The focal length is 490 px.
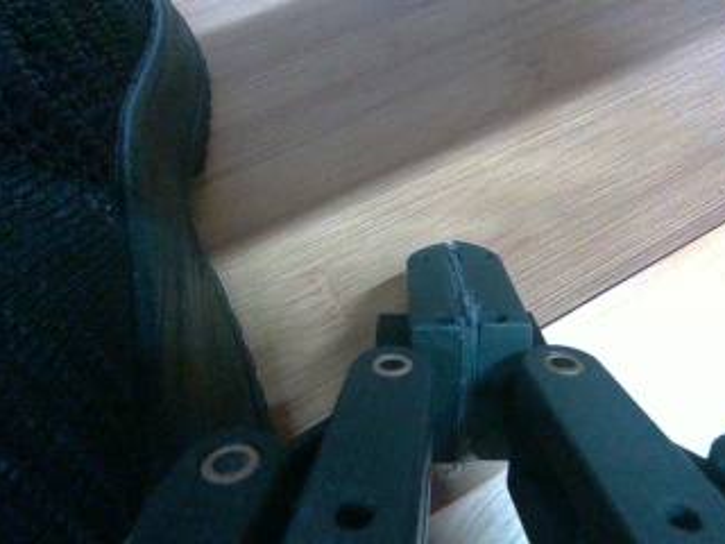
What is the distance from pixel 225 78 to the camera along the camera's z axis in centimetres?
16.9

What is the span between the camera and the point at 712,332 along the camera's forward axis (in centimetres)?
10.6

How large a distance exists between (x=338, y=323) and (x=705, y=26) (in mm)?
156

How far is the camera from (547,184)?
0.130 meters

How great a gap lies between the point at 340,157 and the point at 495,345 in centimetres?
8.7

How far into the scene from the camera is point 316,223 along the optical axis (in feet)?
0.439

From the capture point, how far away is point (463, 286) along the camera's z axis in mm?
85

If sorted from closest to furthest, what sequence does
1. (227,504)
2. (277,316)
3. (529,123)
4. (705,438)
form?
(227,504) → (705,438) → (277,316) → (529,123)

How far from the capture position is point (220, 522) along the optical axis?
0.163ft

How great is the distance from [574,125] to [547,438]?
0.108 meters

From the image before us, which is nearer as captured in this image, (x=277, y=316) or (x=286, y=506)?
(x=286, y=506)

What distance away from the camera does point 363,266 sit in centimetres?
12.5

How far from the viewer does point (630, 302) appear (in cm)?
11.1

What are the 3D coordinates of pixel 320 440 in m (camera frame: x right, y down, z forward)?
(-0.005, 0.022, 0.064)

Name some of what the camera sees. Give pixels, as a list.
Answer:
- black shoe (46, 261)

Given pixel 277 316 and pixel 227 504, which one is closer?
pixel 227 504

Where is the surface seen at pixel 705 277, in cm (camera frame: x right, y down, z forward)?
(8.3, 0.1, 11.1)

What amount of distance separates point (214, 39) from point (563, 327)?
0.506 feet
